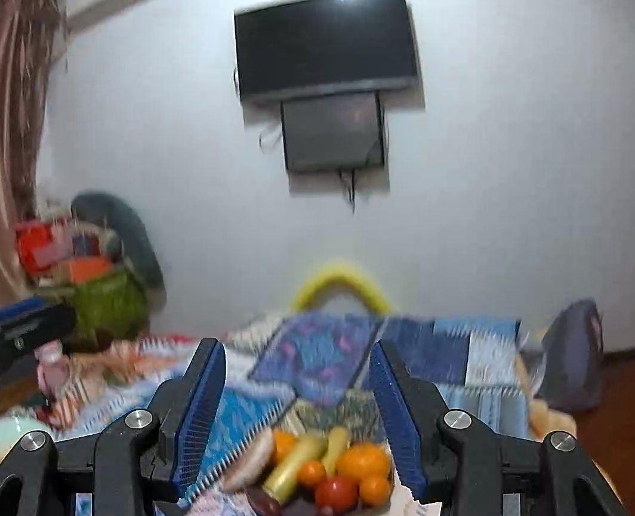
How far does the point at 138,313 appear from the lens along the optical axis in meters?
1.69

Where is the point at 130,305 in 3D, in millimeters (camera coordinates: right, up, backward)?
(-913, -233, -1635)

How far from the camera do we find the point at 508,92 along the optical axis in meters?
1.23

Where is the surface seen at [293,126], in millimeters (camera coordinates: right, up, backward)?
(-88, 514, -1378)

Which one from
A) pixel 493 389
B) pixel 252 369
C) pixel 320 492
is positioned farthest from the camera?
pixel 252 369

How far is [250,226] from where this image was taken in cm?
159.9

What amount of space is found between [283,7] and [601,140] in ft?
4.75

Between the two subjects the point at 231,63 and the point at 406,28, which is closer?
the point at 406,28

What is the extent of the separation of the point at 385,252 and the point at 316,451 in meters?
1.15

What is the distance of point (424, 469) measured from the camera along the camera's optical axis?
0.225ft

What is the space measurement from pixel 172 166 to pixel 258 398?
1.33m

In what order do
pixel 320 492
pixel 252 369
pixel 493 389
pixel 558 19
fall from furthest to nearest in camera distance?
pixel 558 19 → pixel 252 369 → pixel 493 389 → pixel 320 492

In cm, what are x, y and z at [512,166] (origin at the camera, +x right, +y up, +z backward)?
(78.8, 36.2, -130.3)

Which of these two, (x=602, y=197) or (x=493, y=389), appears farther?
(x=602, y=197)

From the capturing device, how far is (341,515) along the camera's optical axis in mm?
353

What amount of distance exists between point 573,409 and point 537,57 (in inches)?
55.43

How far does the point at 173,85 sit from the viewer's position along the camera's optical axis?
1.51m

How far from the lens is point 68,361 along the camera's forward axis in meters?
0.94

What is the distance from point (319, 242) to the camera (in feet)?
5.09

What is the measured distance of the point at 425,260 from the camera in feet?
4.84

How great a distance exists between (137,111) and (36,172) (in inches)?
31.00

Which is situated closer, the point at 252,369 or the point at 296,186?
the point at 252,369

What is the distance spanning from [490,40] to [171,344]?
5.379ft
